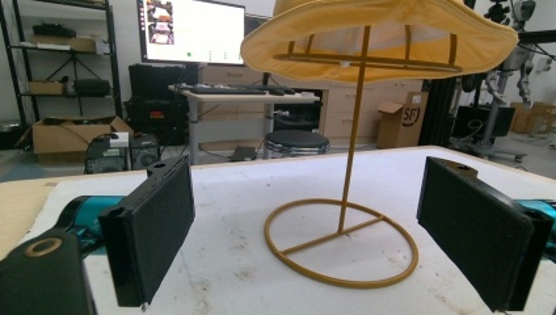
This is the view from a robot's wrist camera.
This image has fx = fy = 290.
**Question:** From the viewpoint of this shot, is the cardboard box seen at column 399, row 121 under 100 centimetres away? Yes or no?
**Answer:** No

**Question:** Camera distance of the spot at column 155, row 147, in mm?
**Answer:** 1656 millimetres

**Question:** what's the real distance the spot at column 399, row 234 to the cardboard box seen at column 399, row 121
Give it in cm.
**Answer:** 268.4 centimetres

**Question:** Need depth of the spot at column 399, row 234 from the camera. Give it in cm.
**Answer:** 32.1 centimetres

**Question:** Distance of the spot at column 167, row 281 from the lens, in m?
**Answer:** 0.231 metres

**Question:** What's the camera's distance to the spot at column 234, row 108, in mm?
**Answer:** 2623 millimetres

